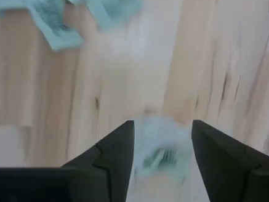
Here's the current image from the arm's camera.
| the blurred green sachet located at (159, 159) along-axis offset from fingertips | 103 mm. |
